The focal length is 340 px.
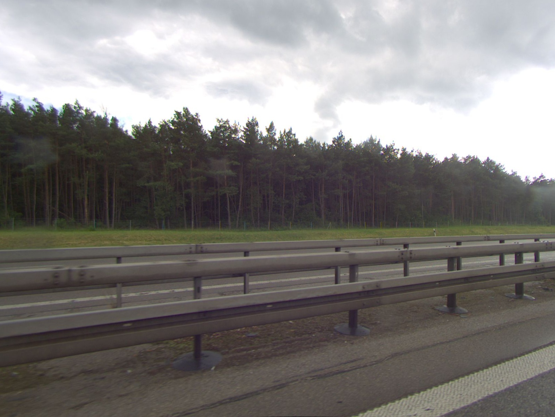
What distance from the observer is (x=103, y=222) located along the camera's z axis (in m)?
42.5

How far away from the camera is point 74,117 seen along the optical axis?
4187 cm

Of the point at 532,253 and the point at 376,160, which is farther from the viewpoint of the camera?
the point at 376,160

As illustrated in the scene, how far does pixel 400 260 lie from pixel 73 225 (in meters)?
43.8

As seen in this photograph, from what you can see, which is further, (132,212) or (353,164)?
(353,164)

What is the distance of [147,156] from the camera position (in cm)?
4303

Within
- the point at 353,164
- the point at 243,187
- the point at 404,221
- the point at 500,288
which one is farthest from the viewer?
the point at 404,221

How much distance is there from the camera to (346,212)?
2622 inches

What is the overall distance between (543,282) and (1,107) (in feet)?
170

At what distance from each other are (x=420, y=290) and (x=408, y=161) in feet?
197

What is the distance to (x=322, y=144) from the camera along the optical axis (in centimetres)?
5477

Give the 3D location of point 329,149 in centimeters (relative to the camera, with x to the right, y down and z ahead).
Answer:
(840, -909, 5476)

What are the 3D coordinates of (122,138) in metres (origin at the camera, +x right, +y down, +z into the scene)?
(-18.74, -8.21, 42.92)

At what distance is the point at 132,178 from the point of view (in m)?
44.4

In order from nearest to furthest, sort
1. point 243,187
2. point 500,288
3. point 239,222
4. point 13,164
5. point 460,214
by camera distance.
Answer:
point 500,288, point 13,164, point 239,222, point 243,187, point 460,214

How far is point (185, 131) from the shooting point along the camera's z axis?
4373cm

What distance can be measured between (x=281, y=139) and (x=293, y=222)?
12328 mm

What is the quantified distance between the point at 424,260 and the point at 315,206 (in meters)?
60.5

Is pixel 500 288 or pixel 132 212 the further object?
pixel 132 212

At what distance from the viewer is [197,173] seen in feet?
164

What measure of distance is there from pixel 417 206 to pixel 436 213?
411 cm

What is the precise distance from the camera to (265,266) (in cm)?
375

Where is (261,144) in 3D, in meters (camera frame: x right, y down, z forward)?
(-2.27, -9.32, 51.74)
